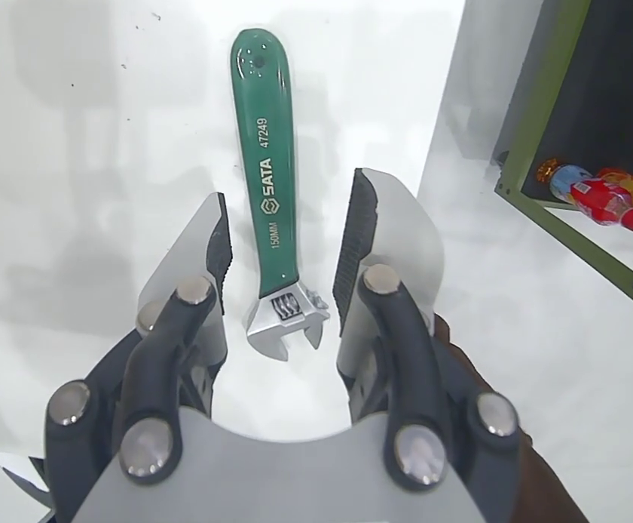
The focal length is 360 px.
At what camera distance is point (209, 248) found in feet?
0.334

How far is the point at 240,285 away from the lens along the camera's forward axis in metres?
0.180

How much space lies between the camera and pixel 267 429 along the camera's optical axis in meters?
0.241

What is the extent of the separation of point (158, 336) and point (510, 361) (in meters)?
1.243

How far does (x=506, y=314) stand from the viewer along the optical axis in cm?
103.2

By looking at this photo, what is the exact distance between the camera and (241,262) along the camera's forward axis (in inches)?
6.76

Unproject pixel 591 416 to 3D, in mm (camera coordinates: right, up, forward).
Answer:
(925, -521, 1297)

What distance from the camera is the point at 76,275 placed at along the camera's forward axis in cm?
17.5

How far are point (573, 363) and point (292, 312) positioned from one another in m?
1.279

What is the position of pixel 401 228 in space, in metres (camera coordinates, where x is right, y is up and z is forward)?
(0.023, 0.009, 0.104)

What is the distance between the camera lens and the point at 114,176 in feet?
0.478

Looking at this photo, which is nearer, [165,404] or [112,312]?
[165,404]

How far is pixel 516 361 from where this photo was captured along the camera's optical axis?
1.129 m

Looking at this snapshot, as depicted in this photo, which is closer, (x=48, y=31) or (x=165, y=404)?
(x=165, y=404)

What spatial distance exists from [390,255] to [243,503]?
62 millimetres

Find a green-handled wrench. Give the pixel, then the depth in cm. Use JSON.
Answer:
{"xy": [267, 172], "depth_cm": 13.9}

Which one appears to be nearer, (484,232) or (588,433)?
(484,232)

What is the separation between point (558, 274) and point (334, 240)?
101.9cm
